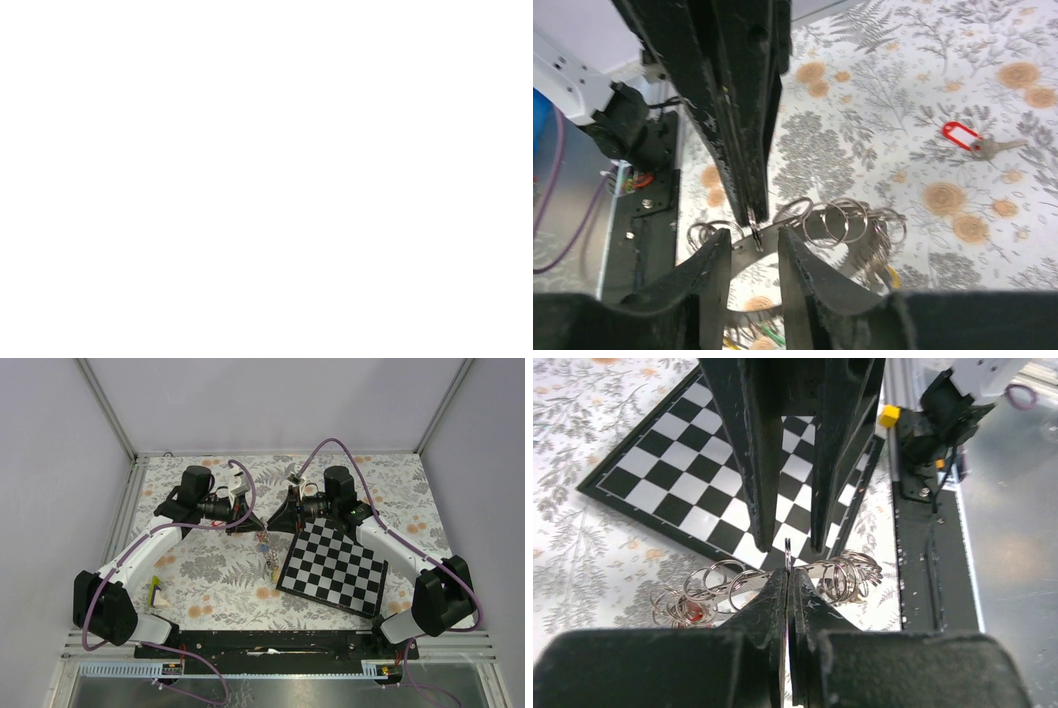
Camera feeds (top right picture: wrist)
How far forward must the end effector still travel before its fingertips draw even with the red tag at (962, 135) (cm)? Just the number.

21.7

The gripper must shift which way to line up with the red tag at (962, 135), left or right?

right

